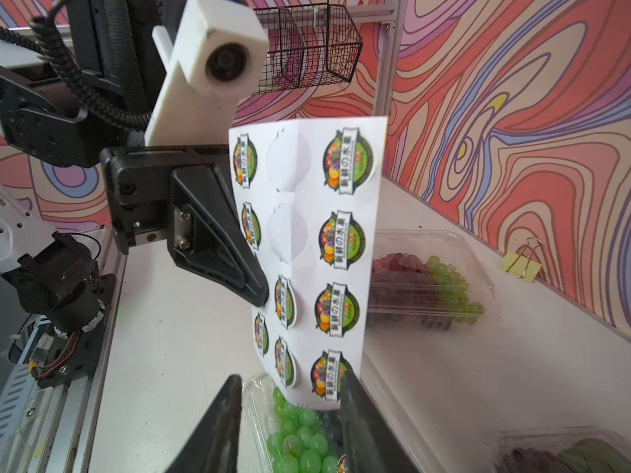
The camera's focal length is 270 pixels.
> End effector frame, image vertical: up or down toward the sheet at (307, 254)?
Up.
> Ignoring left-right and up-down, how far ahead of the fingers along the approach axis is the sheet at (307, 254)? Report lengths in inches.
1.4 inches.
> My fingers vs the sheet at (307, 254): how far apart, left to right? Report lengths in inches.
Right: 0.2 inches.
